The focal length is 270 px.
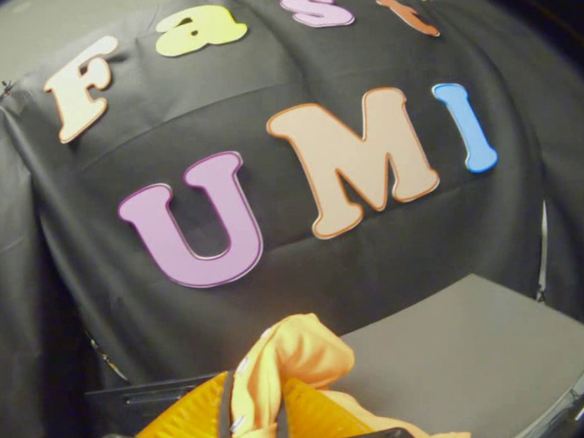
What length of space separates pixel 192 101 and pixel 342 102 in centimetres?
31.2

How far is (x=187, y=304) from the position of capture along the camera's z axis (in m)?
0.567

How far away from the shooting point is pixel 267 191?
0.540 m

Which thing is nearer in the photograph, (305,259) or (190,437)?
(190,437)

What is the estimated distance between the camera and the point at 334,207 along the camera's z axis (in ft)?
1.826

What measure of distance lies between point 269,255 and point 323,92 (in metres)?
0.422

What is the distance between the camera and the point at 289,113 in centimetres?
52.1

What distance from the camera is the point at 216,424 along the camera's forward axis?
67 mm

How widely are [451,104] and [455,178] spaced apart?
240mm

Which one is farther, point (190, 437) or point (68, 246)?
point (68, 246)

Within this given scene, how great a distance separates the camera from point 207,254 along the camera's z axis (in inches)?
21.89

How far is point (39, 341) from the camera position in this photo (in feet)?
1.024

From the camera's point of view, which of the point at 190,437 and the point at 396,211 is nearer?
the point at 190,437

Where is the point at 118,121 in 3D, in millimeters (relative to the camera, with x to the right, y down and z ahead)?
(-354, -259, 467)

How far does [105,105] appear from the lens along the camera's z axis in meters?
0.449

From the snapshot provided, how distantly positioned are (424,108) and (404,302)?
0.553 metres

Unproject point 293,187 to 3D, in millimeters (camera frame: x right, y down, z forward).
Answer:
(4, -72, 544)
